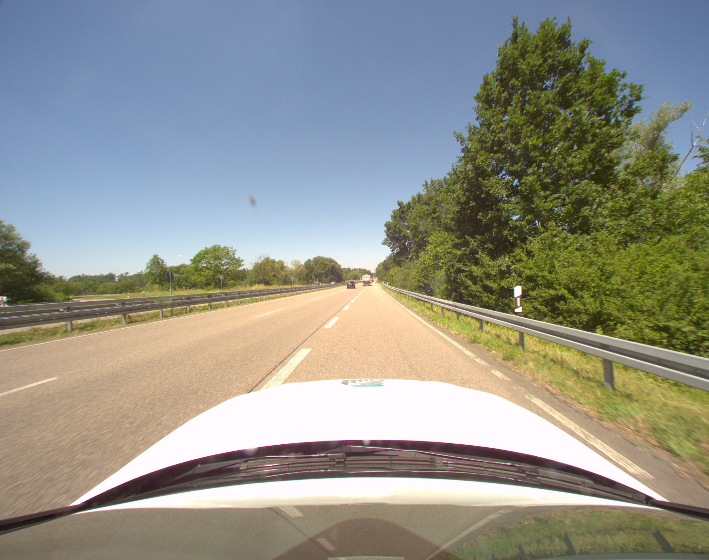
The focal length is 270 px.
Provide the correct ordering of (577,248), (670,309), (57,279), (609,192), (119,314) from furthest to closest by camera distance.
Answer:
(57,279), (119,314), (609,192), (577,248), (670,309)

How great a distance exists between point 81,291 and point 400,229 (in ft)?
317

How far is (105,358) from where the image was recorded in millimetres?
5747

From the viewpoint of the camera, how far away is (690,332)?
5.13 metres

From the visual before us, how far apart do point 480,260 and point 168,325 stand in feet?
41.1

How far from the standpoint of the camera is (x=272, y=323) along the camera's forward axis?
1047 cm

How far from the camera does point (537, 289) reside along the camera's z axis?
7.67 m

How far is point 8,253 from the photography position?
26386mm

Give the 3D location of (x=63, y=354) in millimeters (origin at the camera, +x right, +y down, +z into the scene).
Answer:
(-6779, 1714, 6065)

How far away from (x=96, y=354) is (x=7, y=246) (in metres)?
35.7

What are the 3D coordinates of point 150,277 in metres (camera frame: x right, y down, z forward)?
(-46.35, -0.11, 58.95)

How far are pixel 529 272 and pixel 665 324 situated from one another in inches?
125

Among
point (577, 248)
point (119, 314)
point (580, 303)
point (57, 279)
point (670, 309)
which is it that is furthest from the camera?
point (57, 279)

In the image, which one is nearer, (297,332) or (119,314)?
(297,332)

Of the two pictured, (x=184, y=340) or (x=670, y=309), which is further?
(x=184, y=340)

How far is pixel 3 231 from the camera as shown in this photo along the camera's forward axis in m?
26.1

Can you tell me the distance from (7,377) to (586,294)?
11.9 m

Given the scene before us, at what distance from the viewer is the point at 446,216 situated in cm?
1174

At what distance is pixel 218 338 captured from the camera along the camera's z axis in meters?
7.57

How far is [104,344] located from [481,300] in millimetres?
12378

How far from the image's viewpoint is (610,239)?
8.36 metres

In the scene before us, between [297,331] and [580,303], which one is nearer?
[580,303]

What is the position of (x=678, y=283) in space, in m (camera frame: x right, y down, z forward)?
(6.17, 0.11, 5.13)
